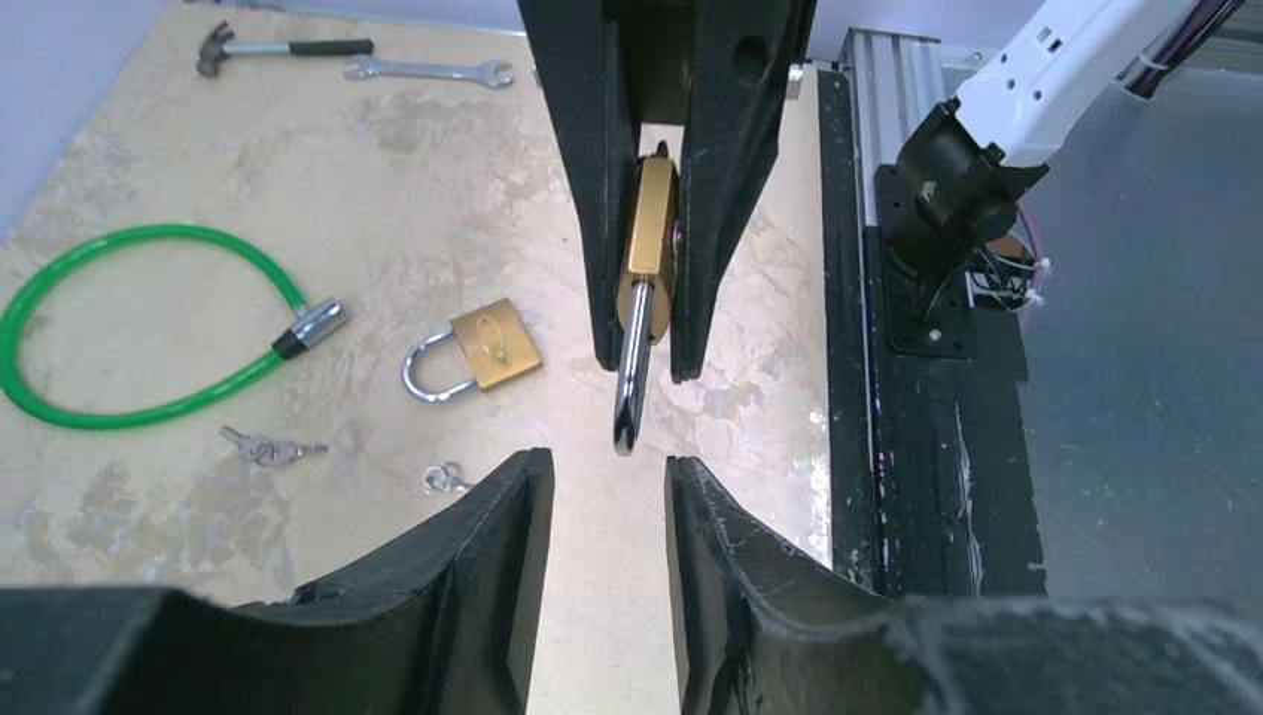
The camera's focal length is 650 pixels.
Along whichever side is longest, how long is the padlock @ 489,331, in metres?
Maybe 0.102 m.
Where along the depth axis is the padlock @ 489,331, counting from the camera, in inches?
Its depth is about 19.8 in.
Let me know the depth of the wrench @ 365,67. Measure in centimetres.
64.8 cm from the camera.
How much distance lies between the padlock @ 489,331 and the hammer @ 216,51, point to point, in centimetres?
They're about 44.7 cm apart.
